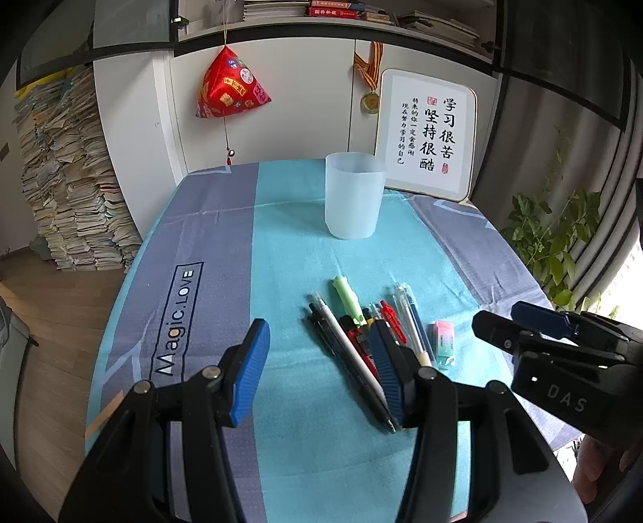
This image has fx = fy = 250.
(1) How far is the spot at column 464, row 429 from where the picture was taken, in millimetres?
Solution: approx. 148 millimetres
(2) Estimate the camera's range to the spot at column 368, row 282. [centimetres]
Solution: approx. 26.6 centimetres
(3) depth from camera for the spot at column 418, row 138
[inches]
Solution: approx. 14.9 inches
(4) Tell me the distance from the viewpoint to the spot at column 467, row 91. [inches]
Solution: approx. 12.8 inches
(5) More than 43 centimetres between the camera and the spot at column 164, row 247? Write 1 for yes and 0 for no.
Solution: 0
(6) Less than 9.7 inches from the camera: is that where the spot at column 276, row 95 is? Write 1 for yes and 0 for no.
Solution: 0
